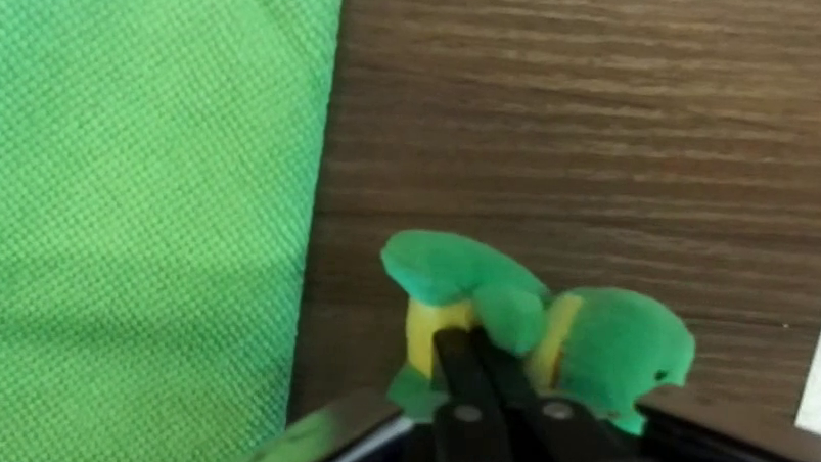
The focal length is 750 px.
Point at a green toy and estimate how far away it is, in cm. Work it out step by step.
Position in the image: (603, 343)
Edge pixels: (406, 323), (694, 344)
Apparent size = sqrt((694 - 406)^2 + (344 - 323)^2) = 289 px
Real size: about 5.9 cm
Distance = focal length * real size / apparent size = 750 * 5.9 / 289 = 15.3 cm
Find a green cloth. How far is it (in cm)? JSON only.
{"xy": [40, 270], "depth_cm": 17.1}
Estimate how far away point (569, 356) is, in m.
0.149
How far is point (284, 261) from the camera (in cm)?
17.4
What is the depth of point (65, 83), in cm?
16.1
